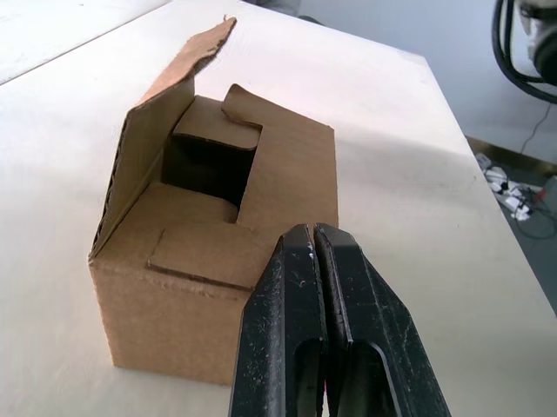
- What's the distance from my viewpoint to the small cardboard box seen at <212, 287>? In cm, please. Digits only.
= 9
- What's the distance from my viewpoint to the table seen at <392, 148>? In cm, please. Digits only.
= 30
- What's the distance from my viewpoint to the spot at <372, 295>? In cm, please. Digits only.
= 6
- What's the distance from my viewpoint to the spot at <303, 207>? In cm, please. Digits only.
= 11
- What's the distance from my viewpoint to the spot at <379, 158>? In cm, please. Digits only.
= 28
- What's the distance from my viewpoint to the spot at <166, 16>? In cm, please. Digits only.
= 41
